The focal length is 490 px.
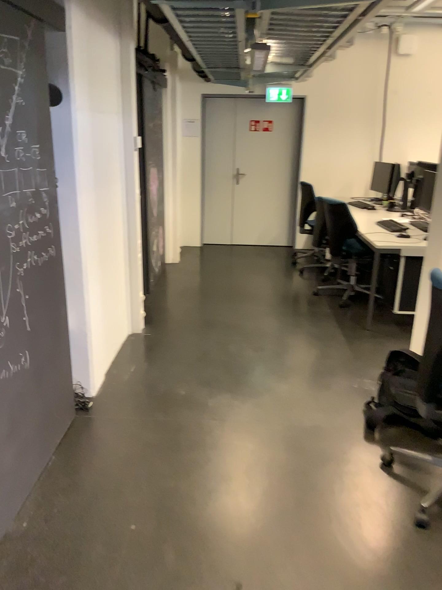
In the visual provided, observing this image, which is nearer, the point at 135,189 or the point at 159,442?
the point at 159,442

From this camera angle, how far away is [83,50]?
8.41 ft

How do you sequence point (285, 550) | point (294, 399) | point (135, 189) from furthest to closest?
point (135, 189)
point (294, 399)
point (285, 550)

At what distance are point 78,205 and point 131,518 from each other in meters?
1.56

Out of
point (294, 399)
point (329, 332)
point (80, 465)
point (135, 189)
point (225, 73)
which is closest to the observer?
point (80, 465)

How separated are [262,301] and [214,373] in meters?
1.49

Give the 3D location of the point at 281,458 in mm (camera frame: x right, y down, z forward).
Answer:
(307, 858, 2479)

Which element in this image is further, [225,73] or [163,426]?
[225,73]

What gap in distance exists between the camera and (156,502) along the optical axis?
2164mm

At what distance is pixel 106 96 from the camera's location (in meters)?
3.05

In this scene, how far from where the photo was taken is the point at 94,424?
2.73m

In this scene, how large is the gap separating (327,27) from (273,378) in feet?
7.33

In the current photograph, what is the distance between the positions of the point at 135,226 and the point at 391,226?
240 centimetres

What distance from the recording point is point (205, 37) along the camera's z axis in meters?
3.20

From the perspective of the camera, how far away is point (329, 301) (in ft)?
15.4

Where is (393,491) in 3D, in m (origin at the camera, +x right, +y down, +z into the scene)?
(0.80, 0.94, 2.27)

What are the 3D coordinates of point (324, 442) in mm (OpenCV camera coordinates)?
(556, 819, 2613)

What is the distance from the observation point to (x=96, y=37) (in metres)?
2.83

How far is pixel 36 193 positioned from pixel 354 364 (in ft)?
7.95

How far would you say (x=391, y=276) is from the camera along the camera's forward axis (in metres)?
4.34

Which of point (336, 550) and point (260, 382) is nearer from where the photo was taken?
point (336, 550)

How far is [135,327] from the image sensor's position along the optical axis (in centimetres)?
394

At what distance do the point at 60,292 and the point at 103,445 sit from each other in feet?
2.69
